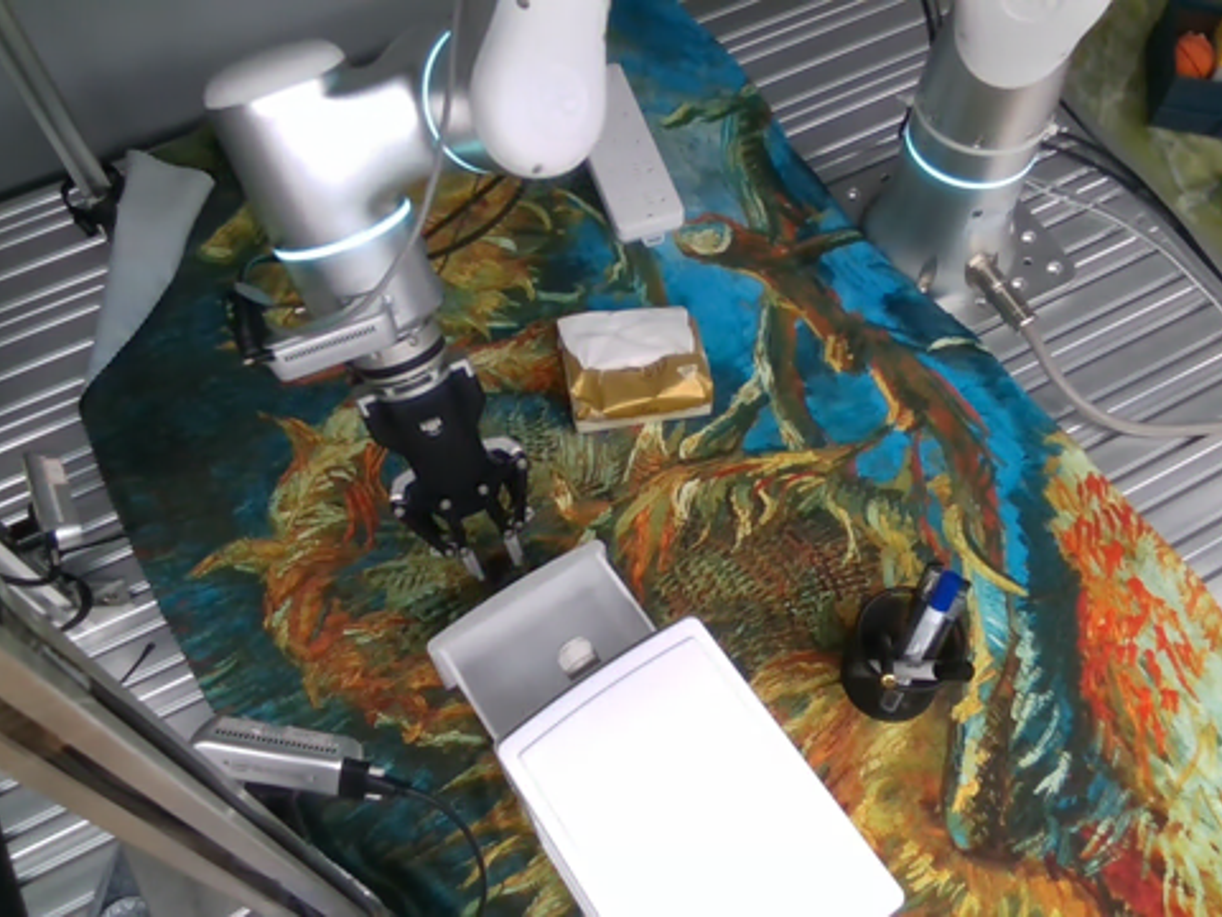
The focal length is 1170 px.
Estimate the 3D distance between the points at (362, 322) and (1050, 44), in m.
0.57
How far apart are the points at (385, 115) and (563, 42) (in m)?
0.13
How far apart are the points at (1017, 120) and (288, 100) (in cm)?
60.2
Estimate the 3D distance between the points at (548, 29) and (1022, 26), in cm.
40.0
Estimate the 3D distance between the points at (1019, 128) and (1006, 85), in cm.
5.6
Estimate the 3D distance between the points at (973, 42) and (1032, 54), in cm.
4.7
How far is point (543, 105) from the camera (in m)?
0.74
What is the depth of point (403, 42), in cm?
77.2
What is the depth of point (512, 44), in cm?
72.2
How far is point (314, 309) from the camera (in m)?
0.83
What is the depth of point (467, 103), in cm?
73.8
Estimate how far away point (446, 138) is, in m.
0.78
